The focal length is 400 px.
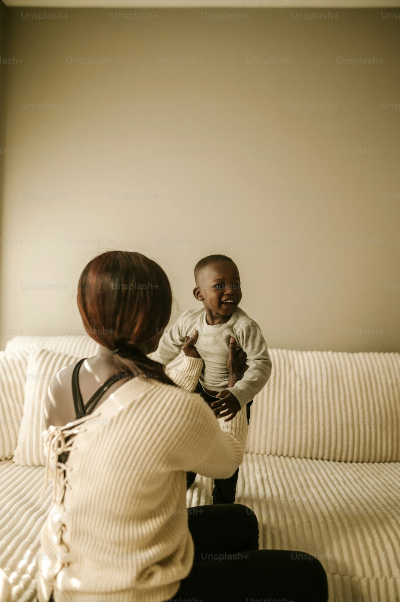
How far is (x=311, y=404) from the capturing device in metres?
1.86

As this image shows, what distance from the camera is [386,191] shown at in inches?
83.5

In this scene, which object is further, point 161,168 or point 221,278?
point 161,168

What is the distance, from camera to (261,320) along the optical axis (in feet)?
7.11

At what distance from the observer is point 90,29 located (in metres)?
2.12

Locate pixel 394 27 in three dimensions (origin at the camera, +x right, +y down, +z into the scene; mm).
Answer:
(1017, -1432, 2100)

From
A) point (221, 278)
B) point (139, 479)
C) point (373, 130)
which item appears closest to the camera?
point (139, 479)

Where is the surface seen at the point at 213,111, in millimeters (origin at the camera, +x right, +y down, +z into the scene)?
(69, -1001, 2127)

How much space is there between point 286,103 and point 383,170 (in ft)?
2.04

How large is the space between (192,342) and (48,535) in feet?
2.17

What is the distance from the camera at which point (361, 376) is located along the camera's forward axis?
6.22 feet

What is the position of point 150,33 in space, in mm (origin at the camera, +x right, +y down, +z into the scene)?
(-261, -1409, 2115)

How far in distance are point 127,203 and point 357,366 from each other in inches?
56.6

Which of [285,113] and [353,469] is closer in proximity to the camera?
[353,469]

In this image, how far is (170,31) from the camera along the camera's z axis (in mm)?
2109

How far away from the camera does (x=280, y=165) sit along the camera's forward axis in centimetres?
213

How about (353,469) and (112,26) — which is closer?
(353,469)

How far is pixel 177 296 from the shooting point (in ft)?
7.12

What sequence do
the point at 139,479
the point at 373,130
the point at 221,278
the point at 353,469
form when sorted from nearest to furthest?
the point at 139,479 < the point at 221,278 < the point at 353,469 < the point at 373,130

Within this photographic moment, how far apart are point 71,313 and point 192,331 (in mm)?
1064

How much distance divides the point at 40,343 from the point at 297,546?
4.80ft

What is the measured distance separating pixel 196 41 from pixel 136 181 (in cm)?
80

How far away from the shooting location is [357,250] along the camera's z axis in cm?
213
